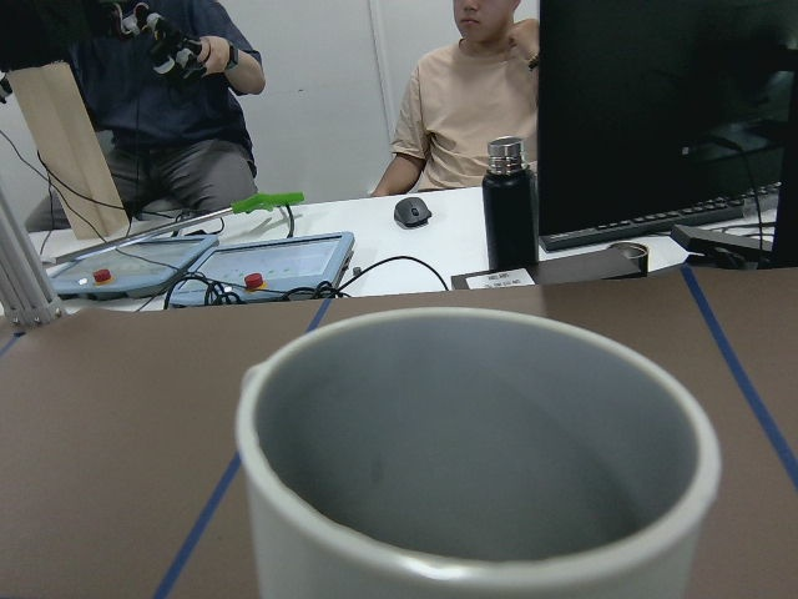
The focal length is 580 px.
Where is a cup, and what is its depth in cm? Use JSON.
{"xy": [437, 452], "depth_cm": 14.9}
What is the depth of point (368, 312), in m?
0.651
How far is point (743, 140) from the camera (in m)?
0.677
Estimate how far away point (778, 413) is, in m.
0.419
